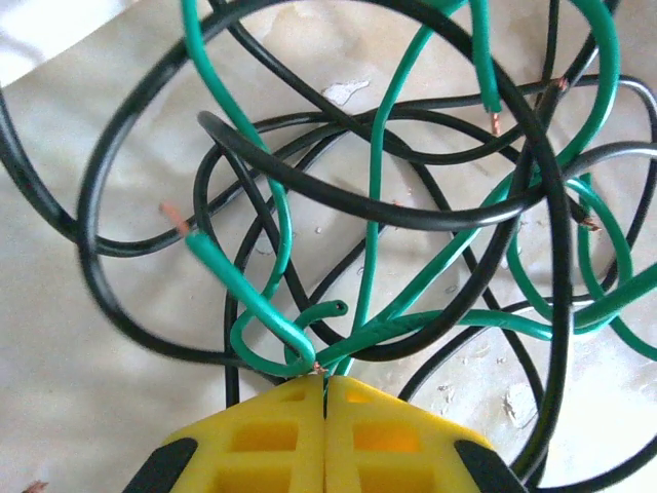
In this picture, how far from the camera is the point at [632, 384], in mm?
It's 143 millimetres away.
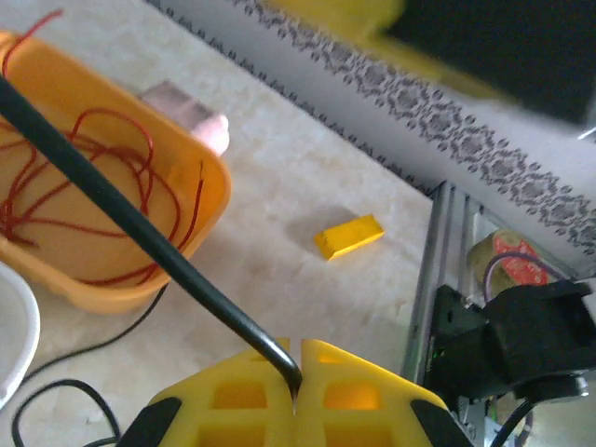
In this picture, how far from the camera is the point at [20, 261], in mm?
It's 212 millimetres away.
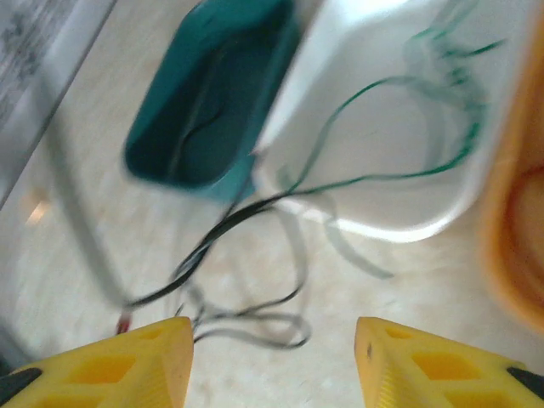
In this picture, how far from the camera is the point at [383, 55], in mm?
It's 328 millimetres away.
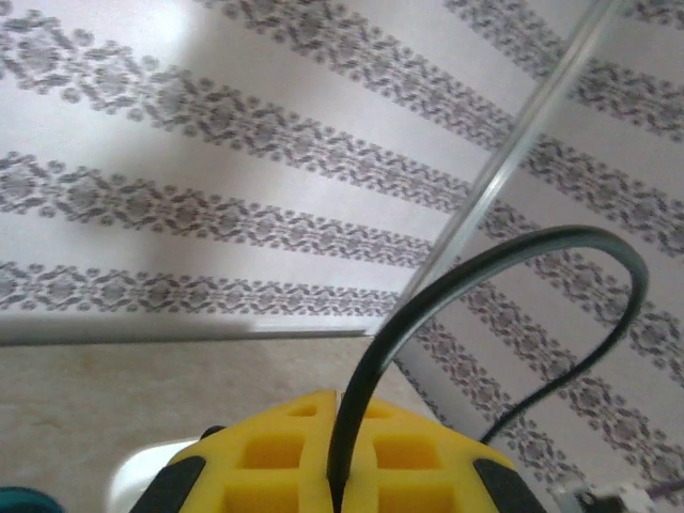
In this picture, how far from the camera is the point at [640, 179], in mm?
It's 620 millimetres away.
